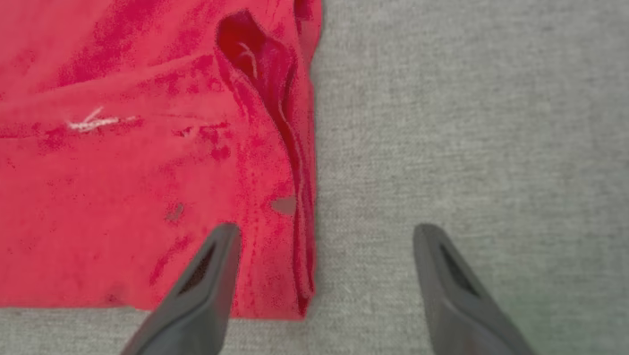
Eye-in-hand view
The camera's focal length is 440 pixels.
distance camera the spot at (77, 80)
I'd say 17.5 centimetres.

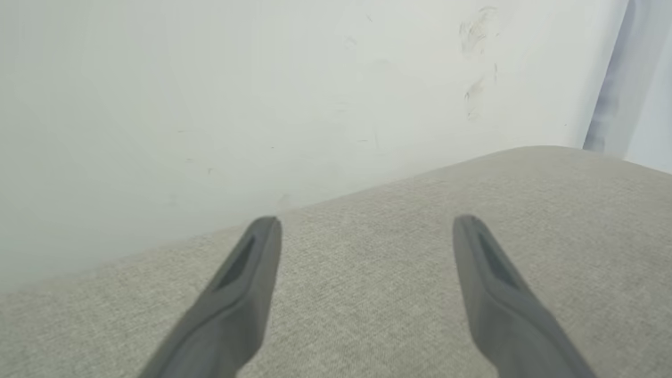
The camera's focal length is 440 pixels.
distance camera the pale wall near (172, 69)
I'd say 41.7 centimetres.

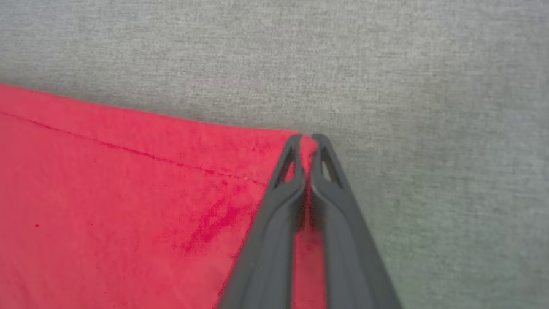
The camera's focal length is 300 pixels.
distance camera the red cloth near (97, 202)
I'd say 15.9 centimetres.

